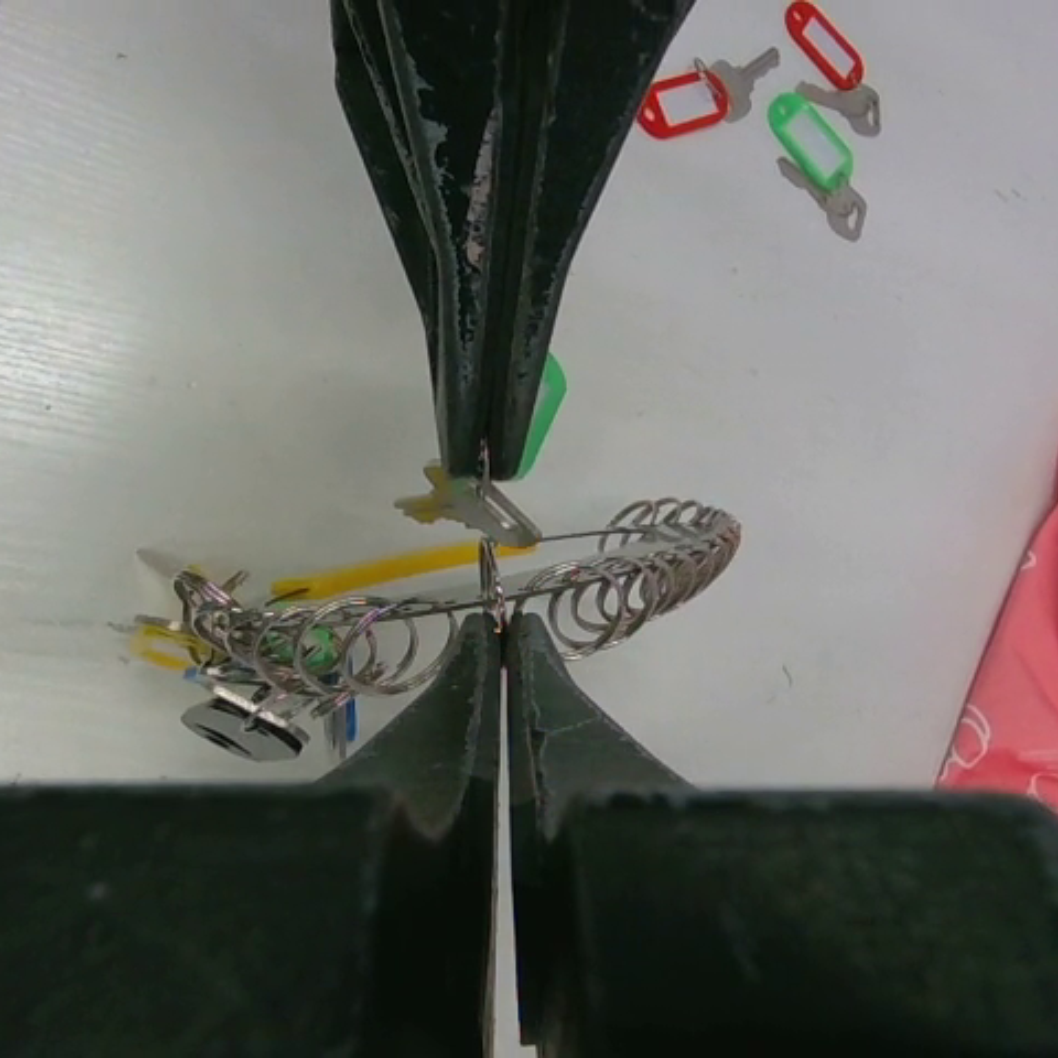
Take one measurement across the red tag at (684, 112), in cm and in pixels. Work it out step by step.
Physical size: about 2.3 cm
Edge pixels: (673, 79), (691, 131)
Size in pixels = sqrt((691 - 673)^2 + (131 - 79)^2) = 55 px
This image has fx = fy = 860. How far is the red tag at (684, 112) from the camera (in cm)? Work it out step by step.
Depth = focal length * physical size / size in pixels = 860 * 2.3 / 55 = 36.0 cm
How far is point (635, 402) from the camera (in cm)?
32.2
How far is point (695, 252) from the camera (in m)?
0.345
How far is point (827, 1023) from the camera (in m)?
0.028
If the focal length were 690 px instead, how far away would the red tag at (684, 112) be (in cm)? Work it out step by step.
Depth = focal length * physical size / size in pixels = 690 * 2.3 / 55 = 28.9 cm
